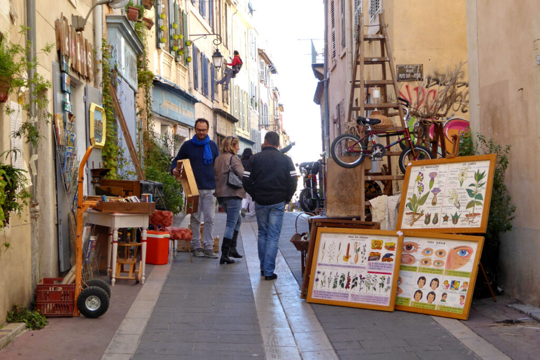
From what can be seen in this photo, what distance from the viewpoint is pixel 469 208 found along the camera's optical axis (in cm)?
633

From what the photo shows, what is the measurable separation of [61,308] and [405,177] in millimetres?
3671

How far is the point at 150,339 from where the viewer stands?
5.20 meters

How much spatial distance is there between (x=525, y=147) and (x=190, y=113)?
16.3m

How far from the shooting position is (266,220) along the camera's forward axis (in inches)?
318

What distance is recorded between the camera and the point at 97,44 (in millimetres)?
9992

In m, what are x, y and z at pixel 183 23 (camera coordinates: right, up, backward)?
(-2.84, 5.17, -21.39)

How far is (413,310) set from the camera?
6086mm

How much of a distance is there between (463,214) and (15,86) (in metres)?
4.25

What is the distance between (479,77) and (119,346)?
5.02m

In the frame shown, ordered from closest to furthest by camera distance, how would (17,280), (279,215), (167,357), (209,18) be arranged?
(167,357) → (17,280) → (279,215) → (209,18)

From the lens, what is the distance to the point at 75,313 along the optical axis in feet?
18.9

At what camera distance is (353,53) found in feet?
52.1

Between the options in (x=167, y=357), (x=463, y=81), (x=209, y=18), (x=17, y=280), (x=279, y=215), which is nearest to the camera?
(x=167, y=357)

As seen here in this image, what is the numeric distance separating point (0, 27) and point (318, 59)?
30.3m

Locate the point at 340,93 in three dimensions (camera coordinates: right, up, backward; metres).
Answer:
(1.98, 2.42, -18.11)

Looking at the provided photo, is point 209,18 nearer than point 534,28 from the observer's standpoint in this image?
No

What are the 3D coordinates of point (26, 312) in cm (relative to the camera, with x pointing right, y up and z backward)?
(-208, -114, -555)

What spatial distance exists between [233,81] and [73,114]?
957 inches

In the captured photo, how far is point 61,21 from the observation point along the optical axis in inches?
303

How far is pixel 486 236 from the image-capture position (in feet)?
21.8

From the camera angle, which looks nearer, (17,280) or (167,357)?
(167,357)

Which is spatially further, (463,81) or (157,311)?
(463,81)
